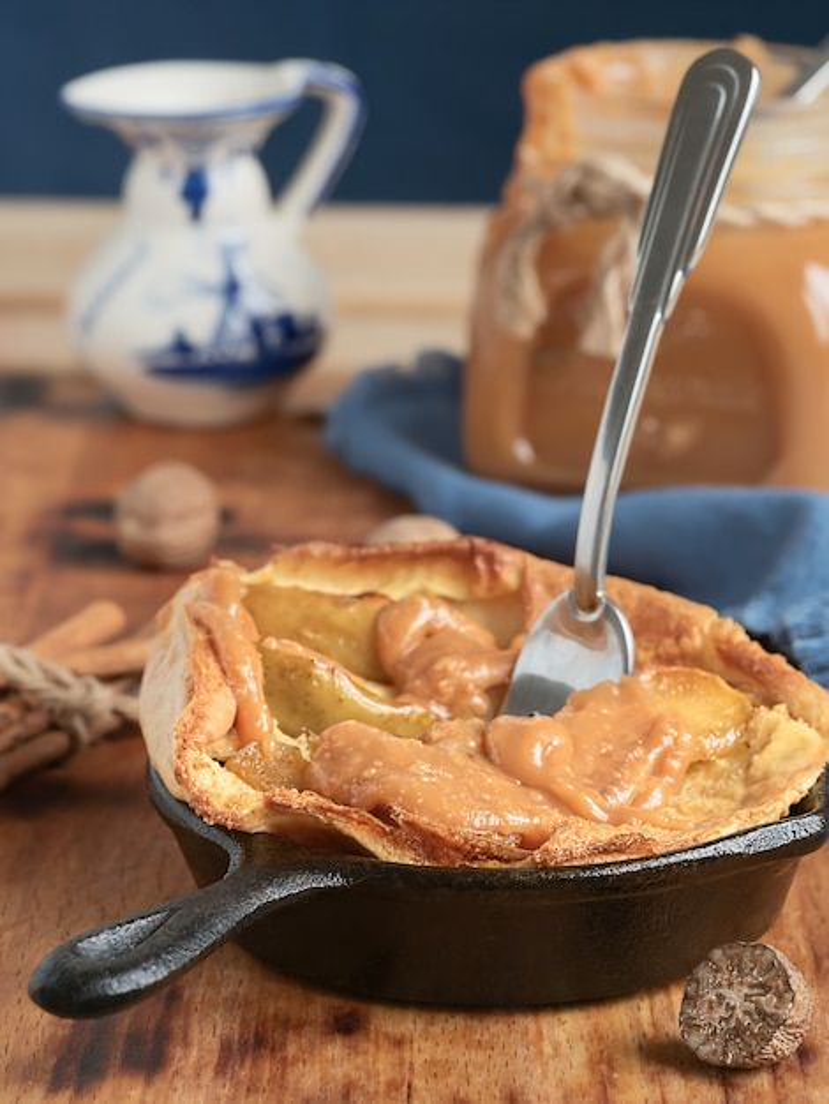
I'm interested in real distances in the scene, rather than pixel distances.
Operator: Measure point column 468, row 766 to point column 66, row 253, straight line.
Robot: ~506 mm
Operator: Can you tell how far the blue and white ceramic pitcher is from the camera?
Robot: ~785 mm
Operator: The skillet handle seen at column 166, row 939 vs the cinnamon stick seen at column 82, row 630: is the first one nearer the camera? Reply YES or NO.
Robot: YES
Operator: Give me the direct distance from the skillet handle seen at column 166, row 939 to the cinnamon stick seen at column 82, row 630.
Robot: ~191 mm
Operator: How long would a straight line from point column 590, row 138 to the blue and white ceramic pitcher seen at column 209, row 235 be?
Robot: ~135 mm
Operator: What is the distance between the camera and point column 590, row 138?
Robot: ~695 mm
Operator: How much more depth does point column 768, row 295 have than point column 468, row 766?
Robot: ~186 mm
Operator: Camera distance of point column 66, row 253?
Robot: ~958 mm
